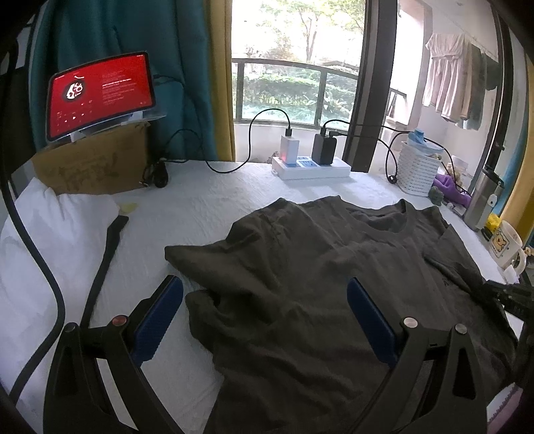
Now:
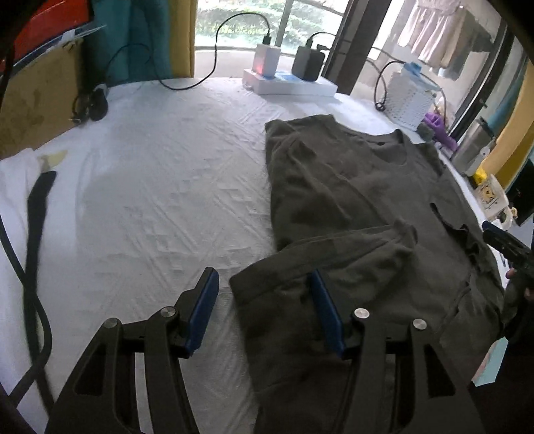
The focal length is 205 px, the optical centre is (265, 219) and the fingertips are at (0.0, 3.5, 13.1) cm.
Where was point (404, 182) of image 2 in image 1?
[396, 246]
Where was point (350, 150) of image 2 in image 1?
[349, 224]
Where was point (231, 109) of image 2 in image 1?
[257, 193]
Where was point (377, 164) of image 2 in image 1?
[371, 233]
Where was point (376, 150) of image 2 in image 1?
[373, 221]
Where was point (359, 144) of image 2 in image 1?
[358, 218]
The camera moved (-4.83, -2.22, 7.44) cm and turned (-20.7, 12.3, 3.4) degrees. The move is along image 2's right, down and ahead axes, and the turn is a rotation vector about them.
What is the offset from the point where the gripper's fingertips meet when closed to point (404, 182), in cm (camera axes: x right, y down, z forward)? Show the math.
Match in image 1: (396, 246)
Lens distortion: too large to triangulate
Depth ≈ 23.1 cm
Right of the camera ≈ 19.0 cm
Down from the camera ≈ -5.1 cm
Offset = (right, down, depth) - fingertips = (19.0, -5.1, 23.1) - (0.0, 3.5, 13.1) = (19.0, -8.6, 10.0) cm
Between the fingers? no
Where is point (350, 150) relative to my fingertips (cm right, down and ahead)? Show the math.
Match in image 1: (349, 224)
Lens distortion: too large to triangulate
Depth ≈ 23.7 cm
Right of the camera ≈ 11.0 cm
Down from the camera ≈ -9.0 cm
Offset = (right, down, depth) - fingertips = (11.0, -9.0, 23.7) - (0.0, 3.5, 13.1) = (11.0, -12.5, 10.6) cm
Between the fingers? no
